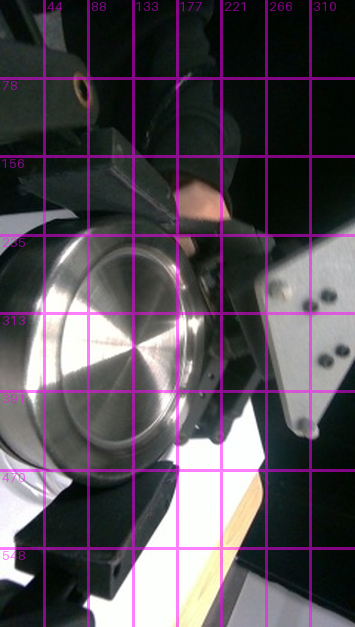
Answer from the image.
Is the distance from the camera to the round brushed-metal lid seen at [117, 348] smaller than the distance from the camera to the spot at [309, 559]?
yes
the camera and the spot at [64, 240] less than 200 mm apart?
yes
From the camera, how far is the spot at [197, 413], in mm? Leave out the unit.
159
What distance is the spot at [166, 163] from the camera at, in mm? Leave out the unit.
224
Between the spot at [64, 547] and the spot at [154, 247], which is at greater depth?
spot at [154, 247]
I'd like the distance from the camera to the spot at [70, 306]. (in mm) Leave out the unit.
67
